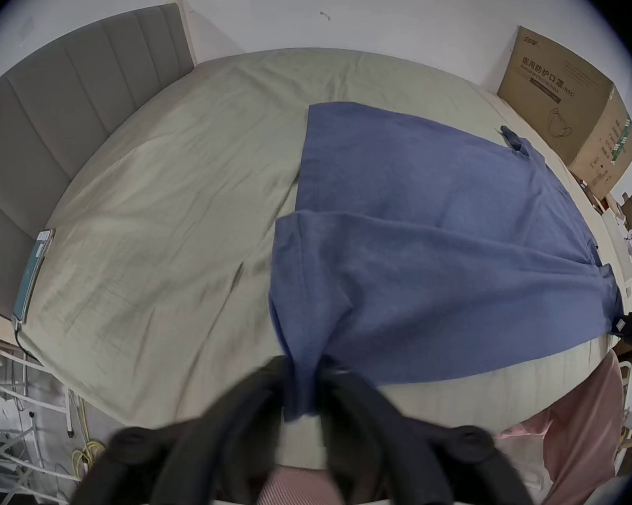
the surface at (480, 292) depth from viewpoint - 16 cm.
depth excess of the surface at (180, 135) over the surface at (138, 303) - 13 cm.
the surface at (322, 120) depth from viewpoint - 28 cm.
